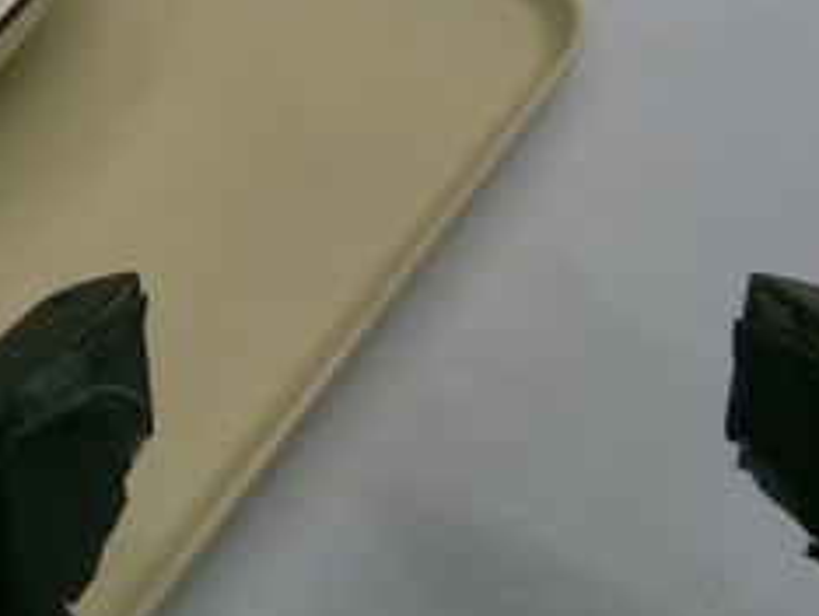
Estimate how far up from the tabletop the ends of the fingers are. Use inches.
about 2 inches
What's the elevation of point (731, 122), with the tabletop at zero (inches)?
about 0 inches
